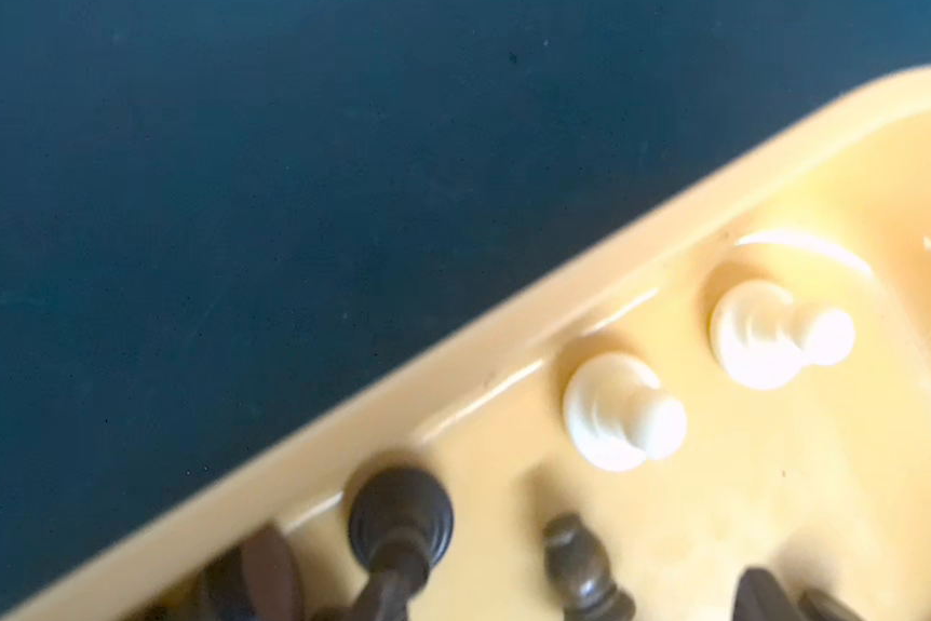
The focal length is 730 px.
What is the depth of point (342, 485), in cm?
13.5
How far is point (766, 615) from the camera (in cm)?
8.4
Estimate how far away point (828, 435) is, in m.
0.16
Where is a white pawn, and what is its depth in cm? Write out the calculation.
Position in the image: (774, 336)
Edge pixels: (760, 389), (794, 300)
Span in the image = sqrt((794 - 760)**2 + (389 - 300)**2) = 95 px
Physical span ~ 2.1 cm
Depth = focal length * physical span / span in the image = 730 * 2.1 / 95 = 16.1 cm
